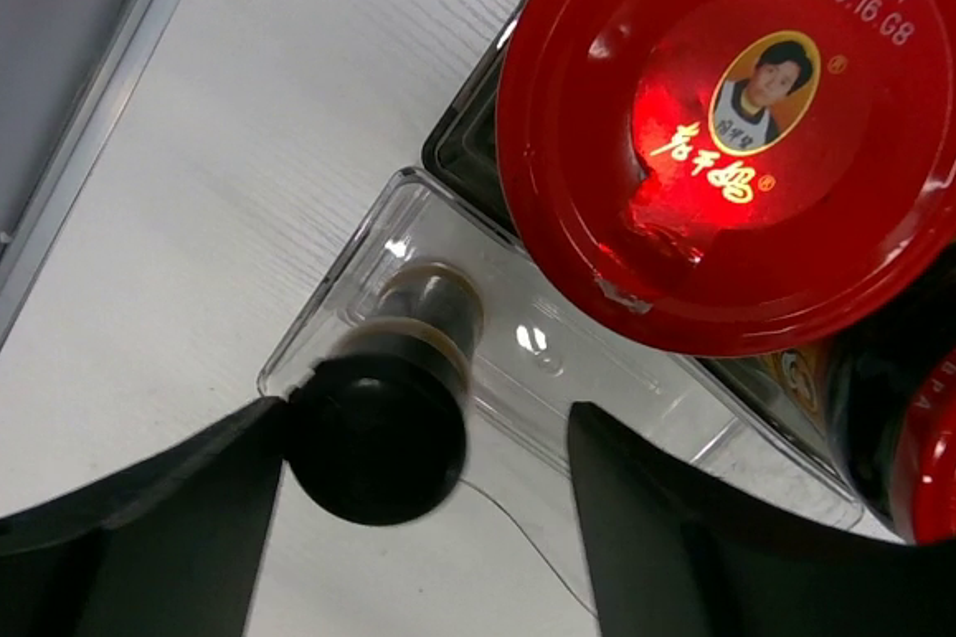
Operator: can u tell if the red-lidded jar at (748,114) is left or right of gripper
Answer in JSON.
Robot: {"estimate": "right"}
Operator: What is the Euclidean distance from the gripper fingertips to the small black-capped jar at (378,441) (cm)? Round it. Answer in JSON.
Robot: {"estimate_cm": 2}
